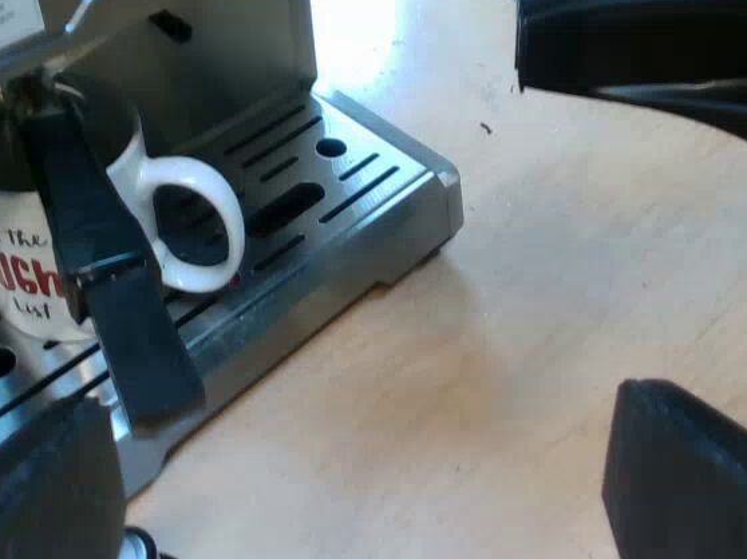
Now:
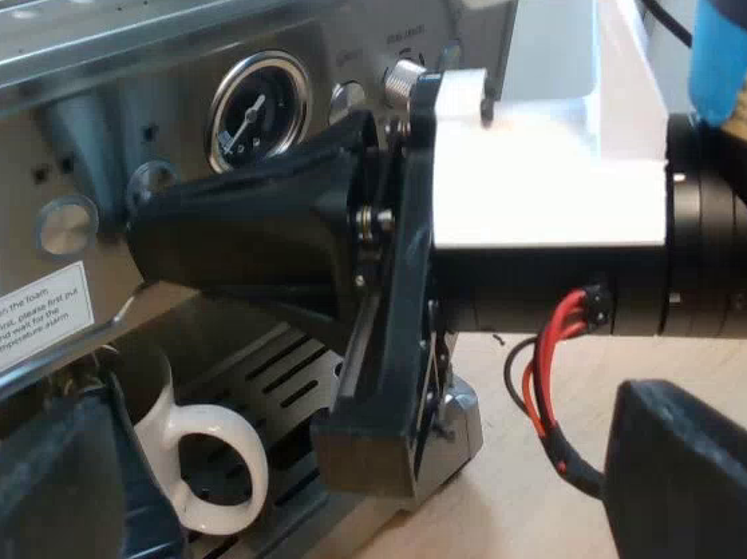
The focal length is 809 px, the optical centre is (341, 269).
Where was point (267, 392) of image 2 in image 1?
[246, 166]
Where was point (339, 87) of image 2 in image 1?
out of view
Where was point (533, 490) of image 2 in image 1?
[511, 268]
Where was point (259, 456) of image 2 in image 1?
[234, 211]
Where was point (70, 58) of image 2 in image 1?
out of view
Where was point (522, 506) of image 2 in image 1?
[499, 282]
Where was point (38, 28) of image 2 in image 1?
out of view
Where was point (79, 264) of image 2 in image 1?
out of view
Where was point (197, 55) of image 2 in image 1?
out of view
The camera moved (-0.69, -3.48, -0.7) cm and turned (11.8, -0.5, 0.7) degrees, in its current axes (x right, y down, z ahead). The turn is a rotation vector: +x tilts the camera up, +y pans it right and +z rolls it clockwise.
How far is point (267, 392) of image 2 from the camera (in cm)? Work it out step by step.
Same point in image 1: (246, 166)
Lens distortion: small
Corrected for the turn = (246, 166) rotated by (-11.8, 0.5, -0.7) degrees = (253, 334)
Disparity in y = 334 - 392 = -58 px
Pixels from centre = 334 - 269 = 65 px
Depth = (focal length * move down - pixels from centre * move ahead) / disparity = (809 * (-3.48) - 65 * (-0.7)) / (-58) = (-2815.32 - (-45.5)) / (-58) = -2769.82 / (-58) = 47.8 cm
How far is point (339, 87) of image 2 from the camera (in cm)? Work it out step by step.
Same point in image 1: out of view, so can't triangulate
Estimated depth ~ 28.9 cm
